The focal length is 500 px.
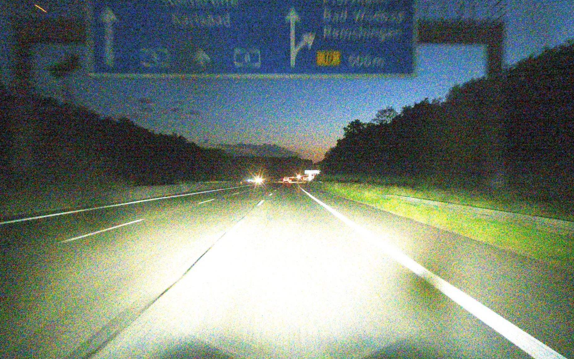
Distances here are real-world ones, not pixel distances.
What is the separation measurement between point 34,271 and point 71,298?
215 centimetres

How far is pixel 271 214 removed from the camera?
22.0 m

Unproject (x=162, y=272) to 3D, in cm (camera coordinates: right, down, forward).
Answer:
(-198, 140, 807)

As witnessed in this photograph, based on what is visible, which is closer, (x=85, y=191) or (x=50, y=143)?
(x=85, y=191)

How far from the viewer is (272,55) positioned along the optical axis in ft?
68.2

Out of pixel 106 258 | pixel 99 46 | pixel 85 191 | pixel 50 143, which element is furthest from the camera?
pixel 50 143

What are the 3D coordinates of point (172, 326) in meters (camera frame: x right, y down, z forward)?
(-1.17, 1.43, 5.20)

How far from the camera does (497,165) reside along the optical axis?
78.1ft

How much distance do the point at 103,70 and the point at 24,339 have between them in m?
17.7

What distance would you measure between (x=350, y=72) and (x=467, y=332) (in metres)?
16.7

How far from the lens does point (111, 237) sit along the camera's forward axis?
12672 millimetres

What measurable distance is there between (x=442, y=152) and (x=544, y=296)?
2540cm

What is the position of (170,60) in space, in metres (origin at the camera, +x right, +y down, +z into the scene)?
(-4.78, -4.65, 20.76)

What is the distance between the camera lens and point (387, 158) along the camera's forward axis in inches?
1956

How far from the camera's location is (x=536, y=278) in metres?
8.10

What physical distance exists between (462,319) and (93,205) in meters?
23.0

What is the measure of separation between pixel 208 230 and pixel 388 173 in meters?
34.7

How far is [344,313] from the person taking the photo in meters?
5.79

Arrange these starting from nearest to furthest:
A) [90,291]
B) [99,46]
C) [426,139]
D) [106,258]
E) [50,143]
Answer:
1. [90,291]
2. [106,258]
3. [99,46]
4. [426,139]
5. [50,143]

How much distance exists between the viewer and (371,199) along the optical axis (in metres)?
31.8

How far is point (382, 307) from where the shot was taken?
6.08 metres

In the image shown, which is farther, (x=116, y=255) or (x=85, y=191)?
(x=85, y=191)

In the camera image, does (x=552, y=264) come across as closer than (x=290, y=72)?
Yes
